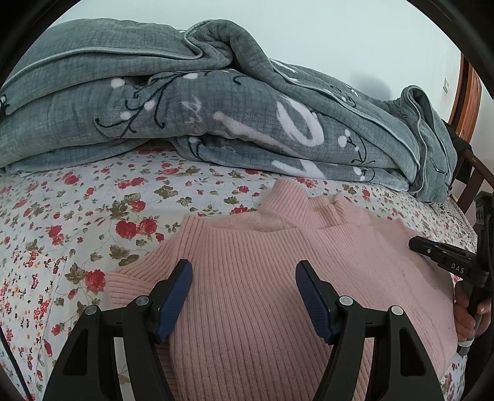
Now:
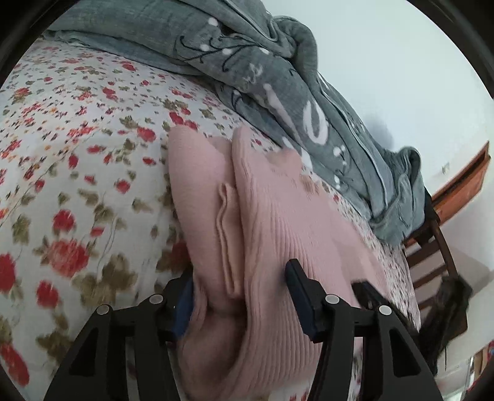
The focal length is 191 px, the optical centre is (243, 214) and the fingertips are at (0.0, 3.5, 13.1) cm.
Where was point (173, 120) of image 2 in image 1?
[123, 234]
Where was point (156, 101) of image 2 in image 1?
[103, 212]
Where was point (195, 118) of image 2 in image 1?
[152, 209]
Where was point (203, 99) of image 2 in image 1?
[159, 171]
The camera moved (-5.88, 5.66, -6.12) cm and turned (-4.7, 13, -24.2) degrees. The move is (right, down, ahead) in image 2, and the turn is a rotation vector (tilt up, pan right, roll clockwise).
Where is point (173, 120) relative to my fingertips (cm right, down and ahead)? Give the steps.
Same point in image 1: (123, 234)
Lens distortion: too large to triangulate
Estimated depth: about 18.1 cm
Right of the camera: about -7.7 cm
Down from the camera: about -10.4 cm
From the fingertips = (right, down, depth) - fingertips = (-7.7, -10.4, 18.1) - (0.0, 3.5, 13.1) = (-7.7, -13.9, 5.0) cm
If I closed now, would that point be between the fingertips? no
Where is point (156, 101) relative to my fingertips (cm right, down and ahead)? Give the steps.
Same point in image 1: (103, 212)
Lens distortion: too large to triangulate
Estimated depth: about 18.3 cm
Right of the camera: about -10.6 cm
Down from the camera: about -13.8 cm
From the fingertips = (right, down, depth) - fingertips = (-10.6, -13.8, 18.3) - (0.0, 3.5, 13.1) = (-10.6, -17.3, 5.2) cm
If I closed now, would that point be between the fingertips? no
